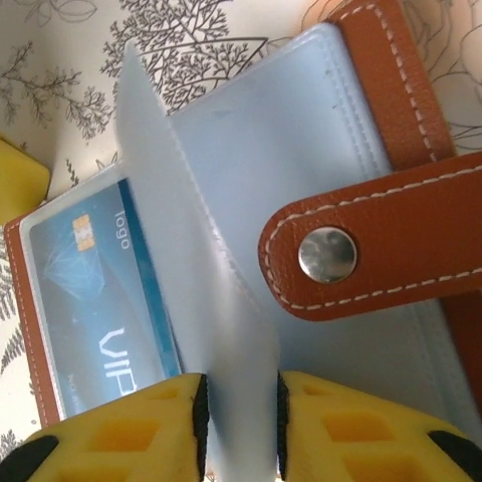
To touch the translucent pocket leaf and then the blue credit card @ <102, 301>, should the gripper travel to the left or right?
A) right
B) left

B) left

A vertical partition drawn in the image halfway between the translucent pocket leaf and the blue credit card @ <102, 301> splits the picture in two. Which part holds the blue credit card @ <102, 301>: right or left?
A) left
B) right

A) left

